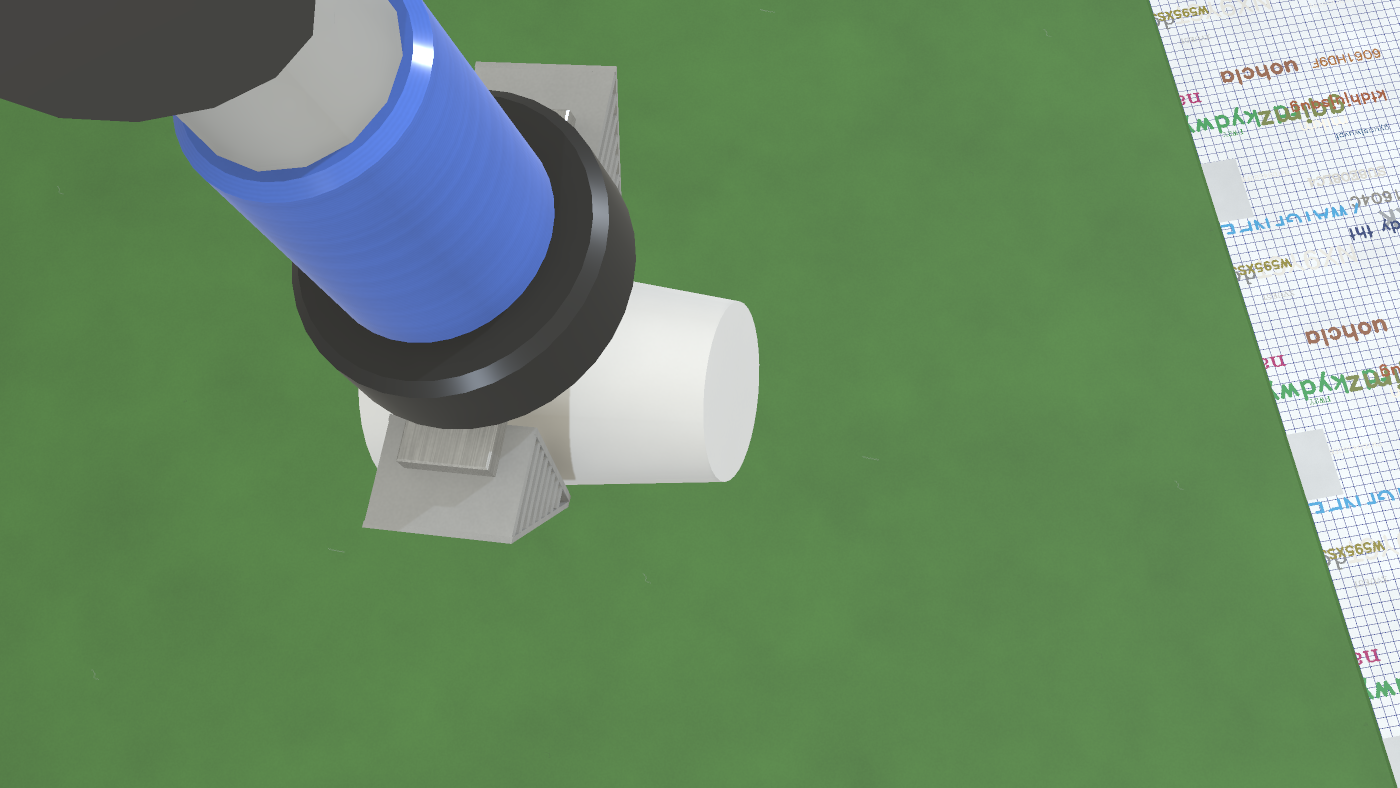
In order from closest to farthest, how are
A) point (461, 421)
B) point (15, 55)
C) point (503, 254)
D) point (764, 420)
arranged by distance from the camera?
point (15, 55)
point (503, 254)
point (461, 421)
point (764, 420)

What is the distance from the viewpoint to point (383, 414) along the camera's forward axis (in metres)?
0.557

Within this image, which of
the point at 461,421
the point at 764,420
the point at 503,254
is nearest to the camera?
the point at 503,254

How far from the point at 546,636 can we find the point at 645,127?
23.0 centimetres

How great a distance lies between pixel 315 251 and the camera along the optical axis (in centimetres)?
43.5

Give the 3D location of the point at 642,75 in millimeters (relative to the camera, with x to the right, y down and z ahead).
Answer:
(-25, -139, 925)

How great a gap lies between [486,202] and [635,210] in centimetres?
45.3

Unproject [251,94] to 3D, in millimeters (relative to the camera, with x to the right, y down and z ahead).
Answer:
(-82, -55, 387)

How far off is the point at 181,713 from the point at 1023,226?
0.395 meters

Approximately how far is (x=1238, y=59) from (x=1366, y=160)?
0.144 metres

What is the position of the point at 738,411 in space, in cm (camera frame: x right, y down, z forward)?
(1.0, 0.5, 56.5)

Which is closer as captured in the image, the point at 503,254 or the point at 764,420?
the point at 503,254

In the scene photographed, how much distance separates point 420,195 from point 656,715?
1.377 ft

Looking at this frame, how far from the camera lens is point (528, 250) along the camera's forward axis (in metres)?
0.470

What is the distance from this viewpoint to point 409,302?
0.458 m

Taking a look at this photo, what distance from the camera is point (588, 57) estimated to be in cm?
92.9

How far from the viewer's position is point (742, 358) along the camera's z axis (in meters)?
0.565

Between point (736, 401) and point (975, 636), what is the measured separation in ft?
0.963

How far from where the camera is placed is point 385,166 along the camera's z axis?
41.4cm

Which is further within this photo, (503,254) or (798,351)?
(798,351)

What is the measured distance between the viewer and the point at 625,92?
0.921 m

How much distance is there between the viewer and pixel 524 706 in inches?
32.04

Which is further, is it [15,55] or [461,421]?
[461,421]
